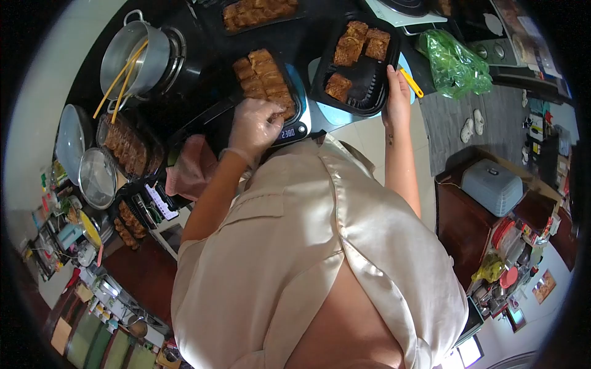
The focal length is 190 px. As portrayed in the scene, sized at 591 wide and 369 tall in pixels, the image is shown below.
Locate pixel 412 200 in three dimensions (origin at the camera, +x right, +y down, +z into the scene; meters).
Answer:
(0.237, 0.023, 0.329)

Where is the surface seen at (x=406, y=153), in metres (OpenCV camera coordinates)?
(0.213, -0.068, 0.313)

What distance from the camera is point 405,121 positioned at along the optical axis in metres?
0.290

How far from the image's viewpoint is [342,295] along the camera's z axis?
0.513 ft

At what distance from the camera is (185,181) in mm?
467

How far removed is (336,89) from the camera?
0.966 ft

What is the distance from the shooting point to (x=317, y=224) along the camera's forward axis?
194 mm

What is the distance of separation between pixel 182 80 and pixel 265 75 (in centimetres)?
28.3

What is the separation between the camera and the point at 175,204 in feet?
1.784

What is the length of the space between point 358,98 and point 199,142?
0.375 m

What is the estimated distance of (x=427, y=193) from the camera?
59.26 inches

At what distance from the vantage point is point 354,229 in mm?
196

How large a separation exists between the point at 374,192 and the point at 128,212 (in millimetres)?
892

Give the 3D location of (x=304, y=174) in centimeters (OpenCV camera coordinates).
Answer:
(1.2, -1.8, 23.5)

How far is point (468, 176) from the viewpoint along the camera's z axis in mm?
942

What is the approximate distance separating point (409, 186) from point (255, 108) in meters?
0.331

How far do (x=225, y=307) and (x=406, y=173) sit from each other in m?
0.360

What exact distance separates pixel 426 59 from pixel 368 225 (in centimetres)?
55.5
